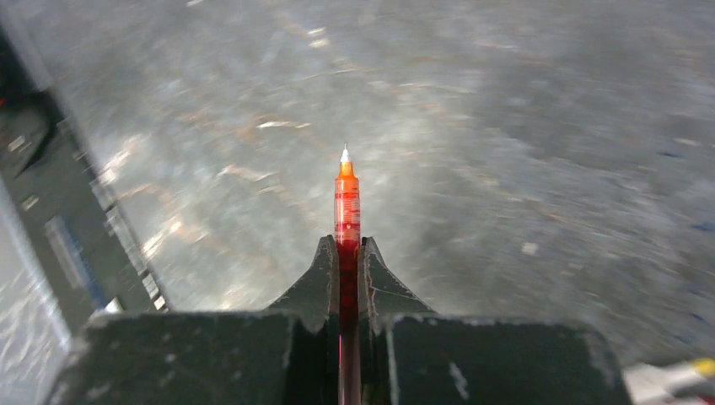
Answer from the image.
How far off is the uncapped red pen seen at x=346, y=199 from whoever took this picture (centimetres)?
12.8 cm.

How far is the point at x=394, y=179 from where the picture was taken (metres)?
0.199 m.

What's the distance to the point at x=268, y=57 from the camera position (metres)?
0.230 m.

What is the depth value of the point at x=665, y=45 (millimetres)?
150 mm.

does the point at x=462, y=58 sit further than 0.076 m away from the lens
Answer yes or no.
Yes.

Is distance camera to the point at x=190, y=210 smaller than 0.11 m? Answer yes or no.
No.

